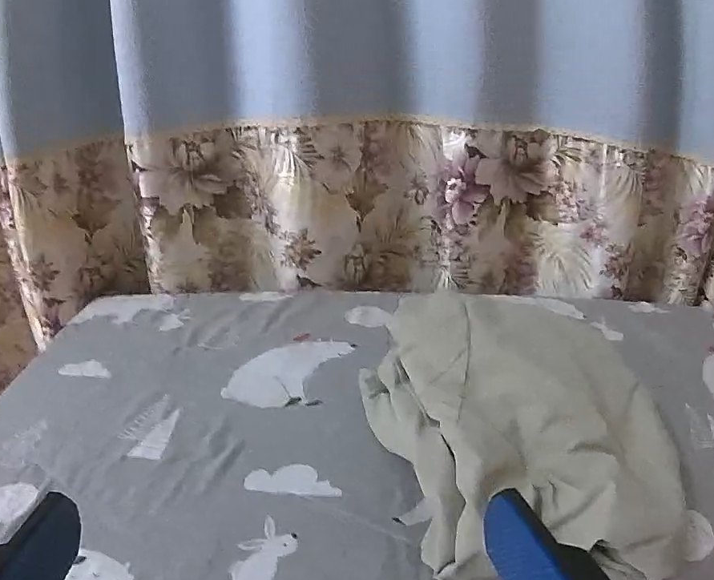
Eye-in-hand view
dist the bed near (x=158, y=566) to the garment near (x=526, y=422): 28.4 cm
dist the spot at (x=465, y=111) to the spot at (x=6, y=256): 83.3 cm
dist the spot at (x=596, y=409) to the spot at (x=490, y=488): 10.9 cm
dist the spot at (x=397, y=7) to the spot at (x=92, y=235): 59.6 cm
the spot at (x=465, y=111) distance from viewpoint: 66.3 cm
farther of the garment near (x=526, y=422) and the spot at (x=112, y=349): The spot at (x=112, y=349)
